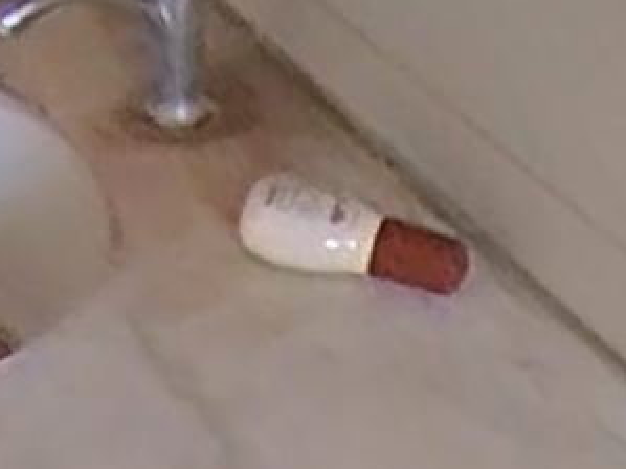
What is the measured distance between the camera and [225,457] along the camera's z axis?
29.57 inches

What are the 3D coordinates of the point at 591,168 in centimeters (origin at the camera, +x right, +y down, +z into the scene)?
(19.3, -4.6, 114.7)

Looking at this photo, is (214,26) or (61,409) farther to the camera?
(214,26)

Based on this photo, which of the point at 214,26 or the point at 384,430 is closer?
the point at 384,430

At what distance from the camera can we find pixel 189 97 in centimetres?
110.4

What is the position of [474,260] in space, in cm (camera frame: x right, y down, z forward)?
(8.7, 1.4, 89.1)

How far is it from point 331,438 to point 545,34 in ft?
1.425

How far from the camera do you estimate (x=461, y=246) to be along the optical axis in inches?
35.17

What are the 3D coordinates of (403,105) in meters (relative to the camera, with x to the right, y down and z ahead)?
(0.063, -0.091, 1.158)

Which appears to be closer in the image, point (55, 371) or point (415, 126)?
point (55, 371)

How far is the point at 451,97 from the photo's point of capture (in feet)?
3.709

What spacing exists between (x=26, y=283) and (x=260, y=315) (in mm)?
336

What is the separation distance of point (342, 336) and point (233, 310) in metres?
0.063

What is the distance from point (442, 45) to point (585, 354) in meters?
0.348

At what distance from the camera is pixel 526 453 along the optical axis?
0.766 m

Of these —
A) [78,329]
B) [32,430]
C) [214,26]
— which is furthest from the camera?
[214,26]

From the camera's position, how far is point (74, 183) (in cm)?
113.5

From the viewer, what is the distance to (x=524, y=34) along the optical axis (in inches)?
43.23

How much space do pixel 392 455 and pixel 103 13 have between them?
0.404 m

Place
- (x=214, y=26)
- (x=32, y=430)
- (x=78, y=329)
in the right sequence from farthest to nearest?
(x=214, y=26), (x=78, y=329), (x=32, y=430)

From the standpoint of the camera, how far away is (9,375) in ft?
2.661

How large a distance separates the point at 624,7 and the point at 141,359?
446 millimetres

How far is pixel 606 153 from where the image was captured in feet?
3.726
